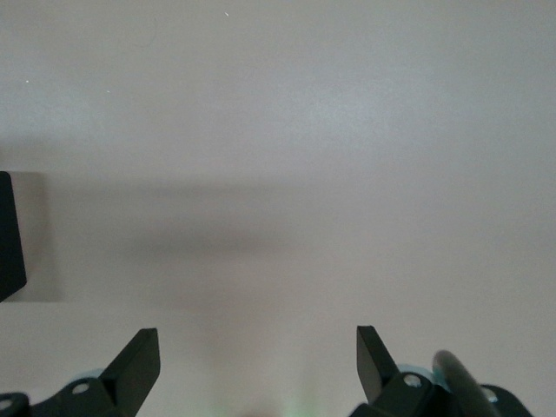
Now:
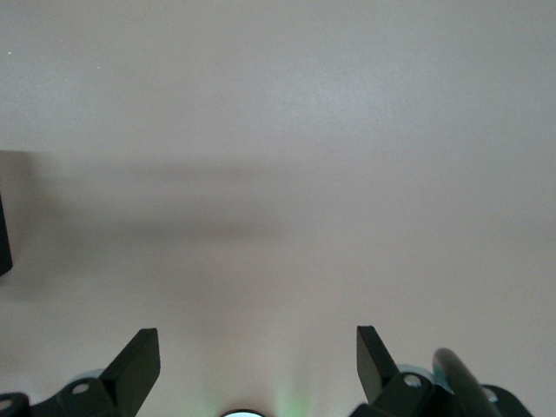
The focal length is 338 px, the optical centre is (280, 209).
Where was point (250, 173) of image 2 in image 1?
[253, 187]
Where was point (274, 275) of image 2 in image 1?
[279, 287]
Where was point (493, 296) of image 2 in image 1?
[499, 305]
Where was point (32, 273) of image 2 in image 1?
[45, 288]
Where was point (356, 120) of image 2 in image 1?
[354, 133]
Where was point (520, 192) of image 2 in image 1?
[520, 200]
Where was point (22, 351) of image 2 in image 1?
[34, 366]
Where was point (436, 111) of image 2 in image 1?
[432, 123]
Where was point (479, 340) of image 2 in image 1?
[487, 350]
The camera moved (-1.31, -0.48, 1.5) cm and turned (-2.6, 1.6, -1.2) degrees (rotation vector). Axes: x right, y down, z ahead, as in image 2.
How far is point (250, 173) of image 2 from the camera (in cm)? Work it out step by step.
Match in image 1: (253, 187)
Lens distortion: small
Without the rotation = (253, 187) rotated by (2.6, -1.6, 1.2) degrees = (244, 171)
Disparity in x = 244 - 250 = -6 px, too small to triangulate
Depth ≈ 57.6 cm
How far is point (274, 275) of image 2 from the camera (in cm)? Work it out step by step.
Match in image 1: (279, 287)
Lens distortion: small
Without the rotation = (279, 287) rotated by (2.6, -1.6, 1.2) degrees = (268, 271)
Disparity in x = 268 - 274 = -6 px, too small to triangulate
Depth ≈ 62.3 cm
